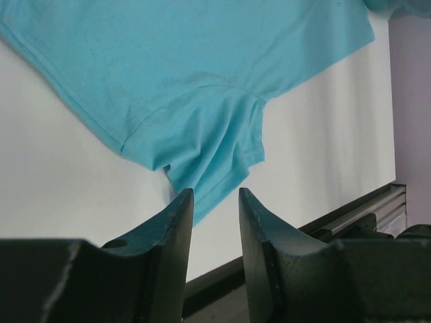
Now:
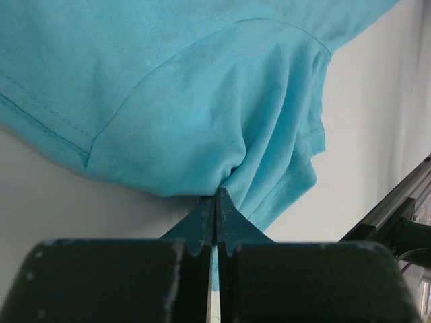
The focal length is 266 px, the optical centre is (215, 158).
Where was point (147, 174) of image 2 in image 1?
[148, 158]
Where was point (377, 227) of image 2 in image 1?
[333, 231]
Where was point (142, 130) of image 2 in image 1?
[147, 137]
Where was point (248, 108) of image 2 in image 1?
[206, 131]
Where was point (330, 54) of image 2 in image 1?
[265, 102]
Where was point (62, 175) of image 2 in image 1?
[110, 154]
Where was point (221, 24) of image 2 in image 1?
[190, 88]
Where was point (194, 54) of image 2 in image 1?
[174, 103]
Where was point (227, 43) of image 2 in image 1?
[193, 97]
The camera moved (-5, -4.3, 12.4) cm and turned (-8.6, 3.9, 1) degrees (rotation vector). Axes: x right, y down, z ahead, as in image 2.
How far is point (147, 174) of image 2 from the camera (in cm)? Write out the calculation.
Same point in image 1: (148, 158)
Lens distortion: small
With the camera's turn undone = (148, 158) rotated by (8.6, -3.9, -1) degrees = (127, 119)
Shift in y = 119 − 174 = -55 px
Pixels from centre = 119 − 158 = -39 px
Depth = (focal length × move down − pixels from centre × move ahead) ÷ shift = (266 × (-4.3) − (-39) × 12.4) ÷ (-55) = (-1143.8 − (-483.6)) ÷ (-55) = -660.2 ÷ (-55) = 12.0 cm
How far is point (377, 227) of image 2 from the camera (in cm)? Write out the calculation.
Same point in image 1: (333, 231)
Lens distortion: small
With the camera's turn undone = (333, 231) rotated by (8.6, -3.9, -1) degrees = (310, 186)
Shift in x = 310 − 377 = -67 px
Pixels from centre = 310 − 215 = 95 px
Depth = (focal length × move right − pixels from centre × move ahead) ÷ shift = (266 × (-5) − 95 × 12.4) ÷ (-67) = (-1330 − 1178) ÷ (-67) = -2508 ÷ (-67) = 37.4 cm
